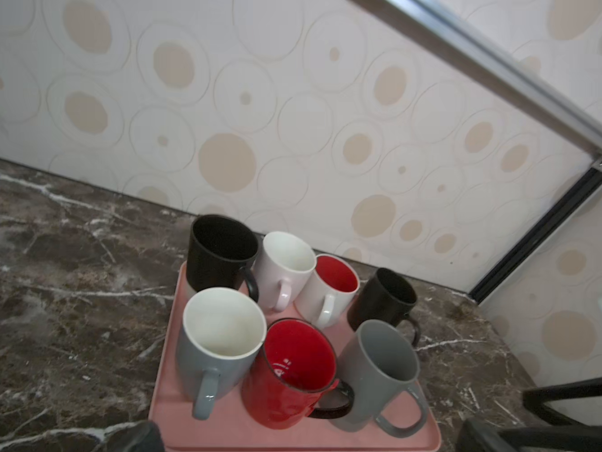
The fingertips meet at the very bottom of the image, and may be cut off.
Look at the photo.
[request] Relative to my gripper, is the handle located at (398,431) on the left or the right?
[reply] right
[request] Does the pink tray located at (231,436) lie left or right of the jaws?
[reply] left
[request] how far left-right is the black mug located at (225,244) relative to the hand
I need it in metres. A rough figure will do.
[reply] left: 0.11
[request] Relative to my fingertips, how far to the side is the white mug located at (285,252)? I need it in metres. A rough figure will do.
[reply] left: 0.03
[request] How much farther forward along the approach axis is the white mug located at (285,252) than the fingertips? I need it in metres. A rough figure will do. Just the number.
[reply] 0.35
[request] Say the depth of the pink tray located at (231,436). I need it in metres. A rough figure will do. Just the number.
[reply] 0.32
